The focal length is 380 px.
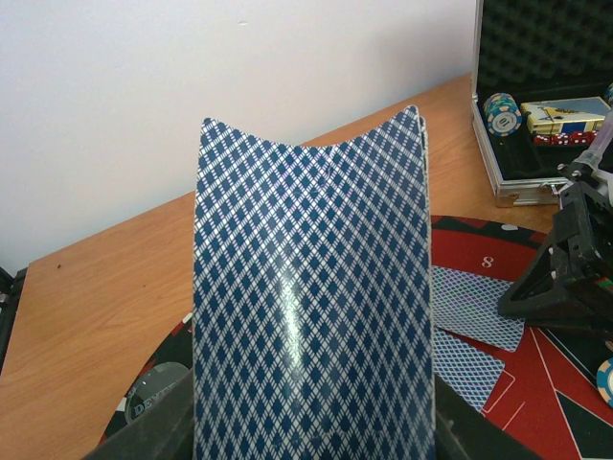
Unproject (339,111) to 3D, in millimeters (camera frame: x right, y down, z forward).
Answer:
(61, -202, 634)

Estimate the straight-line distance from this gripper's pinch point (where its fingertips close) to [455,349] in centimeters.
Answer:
23.7

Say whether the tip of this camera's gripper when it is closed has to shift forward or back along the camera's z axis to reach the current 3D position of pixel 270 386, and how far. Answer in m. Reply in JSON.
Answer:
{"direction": "back", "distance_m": 0.028}

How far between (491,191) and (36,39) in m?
0.547

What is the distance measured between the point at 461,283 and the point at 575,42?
372mm

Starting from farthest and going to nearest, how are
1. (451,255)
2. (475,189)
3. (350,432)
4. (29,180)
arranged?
(29,180) → (475,189) → (451,255) → (350,432)

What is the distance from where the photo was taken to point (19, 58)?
427mm

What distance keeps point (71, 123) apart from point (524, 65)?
60.4 cm

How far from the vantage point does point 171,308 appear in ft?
1.321

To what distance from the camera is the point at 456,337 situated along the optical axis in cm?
30.1

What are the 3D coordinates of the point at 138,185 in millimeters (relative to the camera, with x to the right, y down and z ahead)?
(-248, -69, 562)

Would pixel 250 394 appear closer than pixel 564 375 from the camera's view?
Yes

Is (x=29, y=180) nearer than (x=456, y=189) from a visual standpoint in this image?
No

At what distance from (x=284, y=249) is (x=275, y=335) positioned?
17 millimetres

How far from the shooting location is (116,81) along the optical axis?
47.7 centimetres

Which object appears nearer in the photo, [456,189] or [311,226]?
[311,226]

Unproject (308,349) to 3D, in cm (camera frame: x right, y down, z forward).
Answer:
(0.1, 2.2, 7.0)

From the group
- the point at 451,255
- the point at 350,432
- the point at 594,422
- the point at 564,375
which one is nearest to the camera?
the point at 350,432

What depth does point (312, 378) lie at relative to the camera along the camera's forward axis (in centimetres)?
6.8

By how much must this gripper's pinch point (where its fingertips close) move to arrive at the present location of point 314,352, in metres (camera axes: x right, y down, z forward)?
(0.001, -0.012, -0.025)

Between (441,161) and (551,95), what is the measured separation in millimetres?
173

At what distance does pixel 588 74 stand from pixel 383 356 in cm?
60.0

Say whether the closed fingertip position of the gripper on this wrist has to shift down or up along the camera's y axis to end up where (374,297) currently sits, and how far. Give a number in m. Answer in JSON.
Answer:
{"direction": "up", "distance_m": 0.022}

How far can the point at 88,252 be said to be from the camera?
1.709 feet

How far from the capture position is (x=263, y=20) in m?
0.510

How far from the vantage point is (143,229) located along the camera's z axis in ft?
1.751

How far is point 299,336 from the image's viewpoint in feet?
0.231
